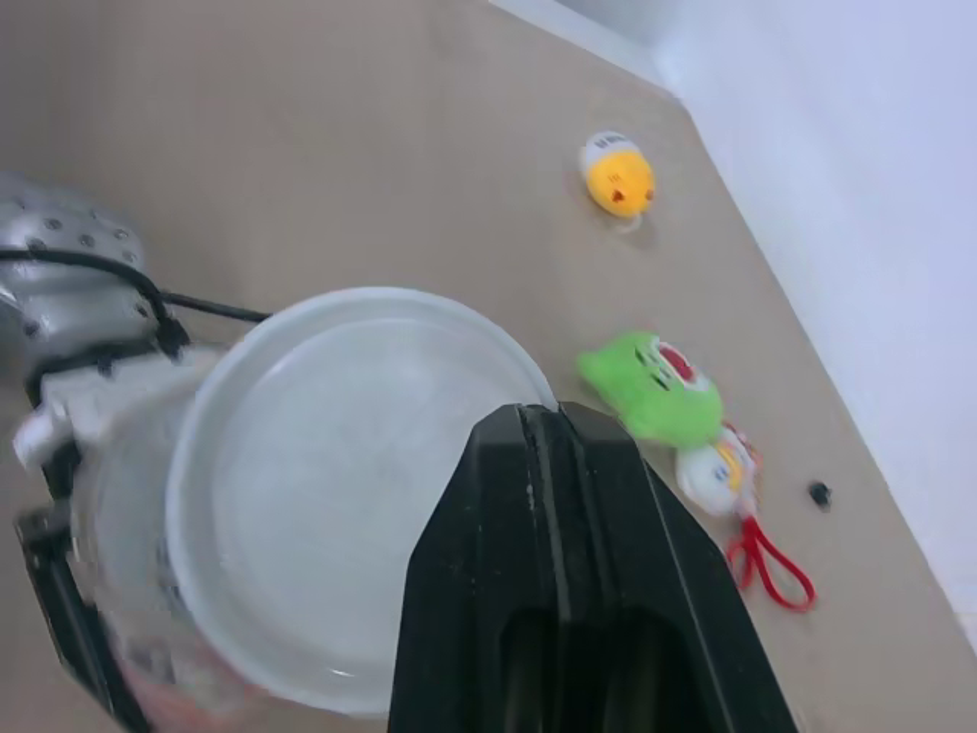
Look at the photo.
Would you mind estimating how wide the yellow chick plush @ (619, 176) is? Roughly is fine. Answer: 6 centimetres
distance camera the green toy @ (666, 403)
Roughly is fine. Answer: 41 centimetres
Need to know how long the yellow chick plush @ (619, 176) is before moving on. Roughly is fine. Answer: 9 centimetres
